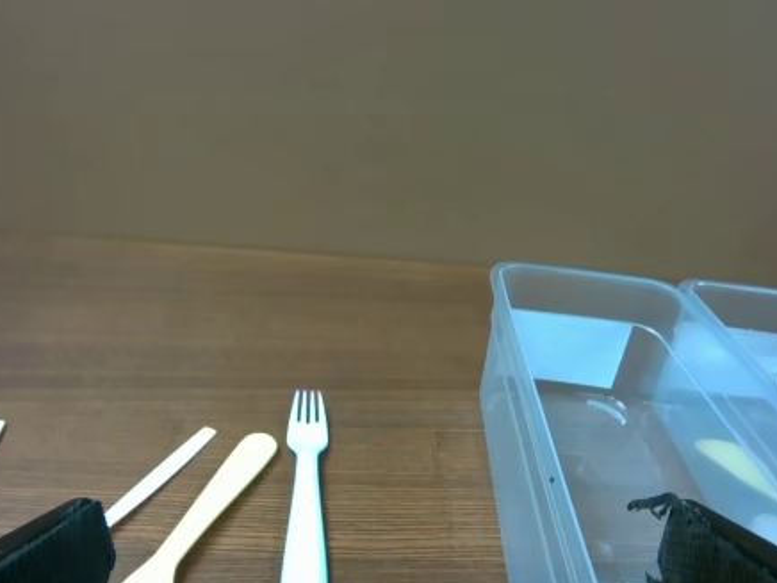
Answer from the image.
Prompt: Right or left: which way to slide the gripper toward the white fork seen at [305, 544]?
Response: left

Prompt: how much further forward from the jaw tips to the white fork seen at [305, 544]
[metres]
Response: 0.14

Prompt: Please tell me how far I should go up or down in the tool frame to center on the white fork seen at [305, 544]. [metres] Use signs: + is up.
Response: -0.16

